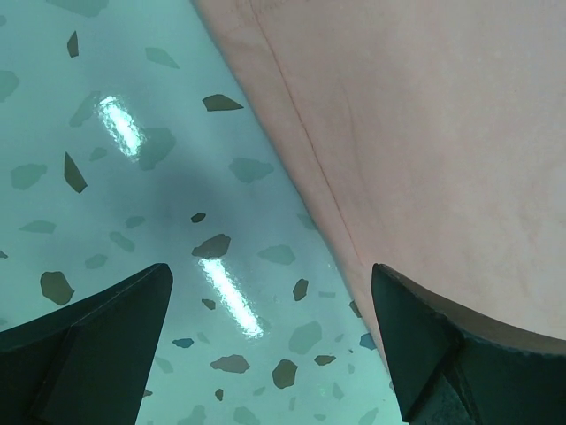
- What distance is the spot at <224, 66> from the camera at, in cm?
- around 15.8 centimetres
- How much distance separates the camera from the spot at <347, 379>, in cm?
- around 22.1 centimetres
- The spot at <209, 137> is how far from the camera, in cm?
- around 16.5 centimetres
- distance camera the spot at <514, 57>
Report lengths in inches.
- around 7.2 inches
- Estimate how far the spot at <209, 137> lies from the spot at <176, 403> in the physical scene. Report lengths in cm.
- around 15.5 centimetres
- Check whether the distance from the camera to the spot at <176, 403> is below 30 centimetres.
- yes
